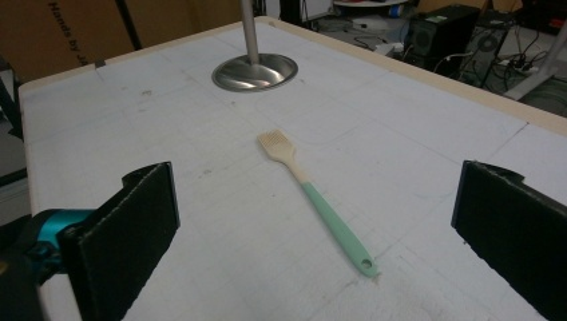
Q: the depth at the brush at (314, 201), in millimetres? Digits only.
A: 274
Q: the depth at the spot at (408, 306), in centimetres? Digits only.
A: 20.2
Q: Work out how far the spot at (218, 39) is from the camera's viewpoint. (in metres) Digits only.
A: 0.639
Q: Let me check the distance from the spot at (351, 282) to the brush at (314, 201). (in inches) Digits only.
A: 3.2
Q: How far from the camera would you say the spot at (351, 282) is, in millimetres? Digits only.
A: 218
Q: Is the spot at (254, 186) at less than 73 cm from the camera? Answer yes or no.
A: yes
